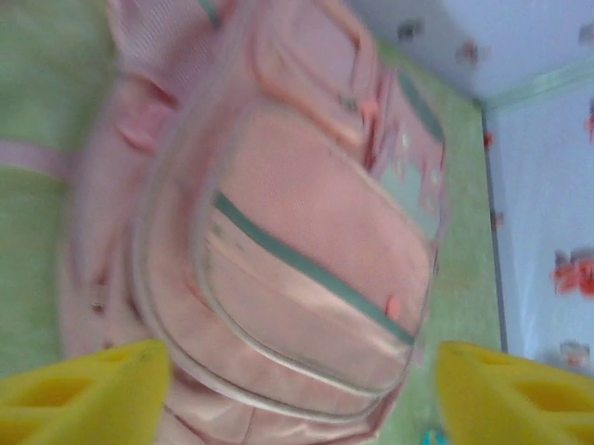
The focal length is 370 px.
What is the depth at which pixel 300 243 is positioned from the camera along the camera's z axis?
0.236m

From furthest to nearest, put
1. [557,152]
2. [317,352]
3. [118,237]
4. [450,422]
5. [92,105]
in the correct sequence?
[557,152], [92,105], [317,352], [118,237], [450,422]

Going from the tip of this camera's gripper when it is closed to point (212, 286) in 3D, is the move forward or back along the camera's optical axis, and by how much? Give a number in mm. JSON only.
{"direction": "forward", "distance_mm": 99}

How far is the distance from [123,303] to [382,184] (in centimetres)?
21.1

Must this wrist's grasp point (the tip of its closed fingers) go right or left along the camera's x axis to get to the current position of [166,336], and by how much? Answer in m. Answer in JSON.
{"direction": "left", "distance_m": 0.070}

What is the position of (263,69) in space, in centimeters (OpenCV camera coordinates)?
(-2.3, -10.5, 25.0)

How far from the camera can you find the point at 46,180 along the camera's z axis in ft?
0.796

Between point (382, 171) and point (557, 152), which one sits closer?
point (382, 171)

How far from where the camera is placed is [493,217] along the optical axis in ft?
2.471

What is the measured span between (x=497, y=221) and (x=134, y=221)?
29.27 inches

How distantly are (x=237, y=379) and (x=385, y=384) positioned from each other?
4.82 inches

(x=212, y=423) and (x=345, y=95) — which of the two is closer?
(x=212, y=423)

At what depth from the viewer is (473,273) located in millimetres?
631

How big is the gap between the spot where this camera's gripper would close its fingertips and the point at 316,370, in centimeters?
14.8

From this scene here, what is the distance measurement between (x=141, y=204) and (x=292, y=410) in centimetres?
15.5

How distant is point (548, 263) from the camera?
2.201 feet

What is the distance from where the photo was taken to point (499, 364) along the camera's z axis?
2.98 inches

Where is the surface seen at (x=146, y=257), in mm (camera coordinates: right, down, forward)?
(-80, 19, 192)

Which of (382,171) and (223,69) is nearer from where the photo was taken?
(223,69)

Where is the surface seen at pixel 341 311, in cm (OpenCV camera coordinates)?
(3.0, 6.1, 24.9)

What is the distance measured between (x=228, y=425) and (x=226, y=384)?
2.9 centimetres

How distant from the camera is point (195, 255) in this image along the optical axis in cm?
18.4

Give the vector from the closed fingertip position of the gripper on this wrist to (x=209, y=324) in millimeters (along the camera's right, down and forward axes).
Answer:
(-51, 29, 114)

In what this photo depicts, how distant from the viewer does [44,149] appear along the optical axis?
0.244 metres

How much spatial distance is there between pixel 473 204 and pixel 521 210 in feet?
0.425

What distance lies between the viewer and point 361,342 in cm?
25.8

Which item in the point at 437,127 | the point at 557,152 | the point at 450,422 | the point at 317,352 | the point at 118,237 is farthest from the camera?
the point at 557,152
